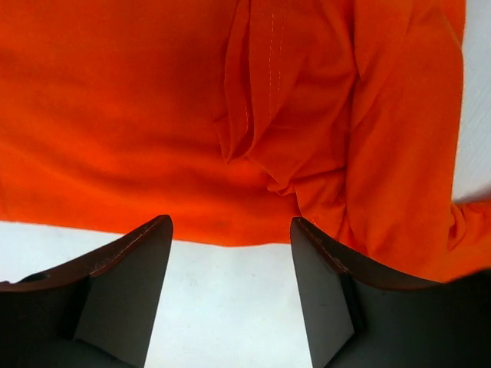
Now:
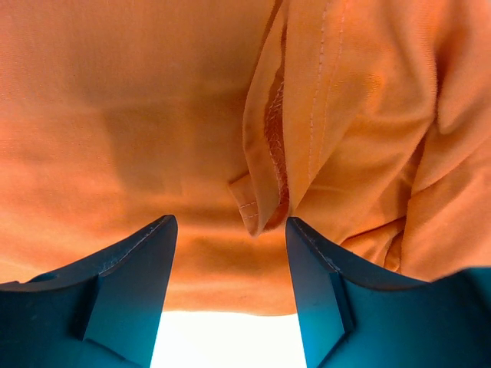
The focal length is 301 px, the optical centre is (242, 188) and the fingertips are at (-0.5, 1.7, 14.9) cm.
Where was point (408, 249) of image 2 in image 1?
[348, 184]
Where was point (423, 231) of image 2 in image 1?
[356, 166]
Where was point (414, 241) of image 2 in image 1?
[352, 175]
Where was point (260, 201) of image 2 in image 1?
[235, 136]
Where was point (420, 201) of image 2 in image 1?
[353, 139]
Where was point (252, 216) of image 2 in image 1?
[229, 149]
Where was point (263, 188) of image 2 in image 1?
[237, 126]
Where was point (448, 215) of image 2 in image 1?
[370, 148]
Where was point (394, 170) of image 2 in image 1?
[334, 113]
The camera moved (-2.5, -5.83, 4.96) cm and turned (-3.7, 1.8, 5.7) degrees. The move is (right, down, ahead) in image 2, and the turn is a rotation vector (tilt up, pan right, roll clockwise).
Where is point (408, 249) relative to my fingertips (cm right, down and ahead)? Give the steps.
Same point in image 1: (348, 184)
Lens distortion: small
Without the rotation = (348, 184) rotated by (3.7, -1.8, -5.7) degrees = (336, 155)
Disparity in y = 155 − 249 = -94 px
Pixels from centre = 155 − 188 = -33 px
Depth = (focal length × move down − pixels from centre × move ahead) ÷ disparity = (301 × (-5.83) − (-33) × 4.96) ÷ (-94) = (-1754.83 − (-163.68)) ÷ (-94) = -1591.15 ÷ (-94) = 16.9 cm
Right of the camera = (x − centre x) × depth ÷ focal length = (408 − 242) × 16.9 ÷ 301 = 9.3 cm
Down from the camera = (y − centre y) × depth ÷ focal length = (249 − 188) × 16.9 ÷ 301 = 3.4 cm
Offset = (right, down, depth) − fingertips = (9.3, 3.4, 16.9) − (-0.5, 1.7, 14.9) = (9.8, 1.7, 2.0) cm
Would closing now pinch that exact spot? no
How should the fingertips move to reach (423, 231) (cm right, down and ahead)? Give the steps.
Same point in image 1: (356, 166)
Lens distortion: small
Without the rotation = (356, 166) rotated by (3.7, -1.8, -5.7) degrees = (342, 136)
Disparity in y = 136 − 231 = -95 px
Pixels from centre = 136 − 188 = -52 px
Depth = (focal length × move down − pixels from centre × move ahead) ÷ disparity = (301 × (-5.83) − (-52) × 4.96) ÷ (-95) = (-1754.83 − (-257.92)) ÷ (-95) = -1496.91 ÷ (-95) = 15.8 cm
Right of the camera = (x − centre x) × depth ÷ focal length = (423 − 242) × 15.8 ÷ 301 = 9.5 cm
Down from the camera = (y − centre y) × depth ÷ focal length = (231 − 188) × 15.8 ÷ 301 = 2.3 cm
Offset = (right, down, depth) − fingertips = (9.5, 2.3, 15.8) − (-0.5, 1.7, 14.9) = (10.0, 0.6, 0.9) cm
Would closing now pinch that exact spot? no
